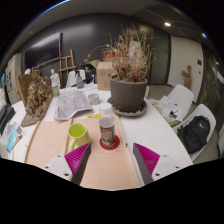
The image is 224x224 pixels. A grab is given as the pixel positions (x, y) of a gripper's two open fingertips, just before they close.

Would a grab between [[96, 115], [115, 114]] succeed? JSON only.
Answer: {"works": true}

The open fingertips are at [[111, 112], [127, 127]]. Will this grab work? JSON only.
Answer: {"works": false, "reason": "finger_hits_object"}

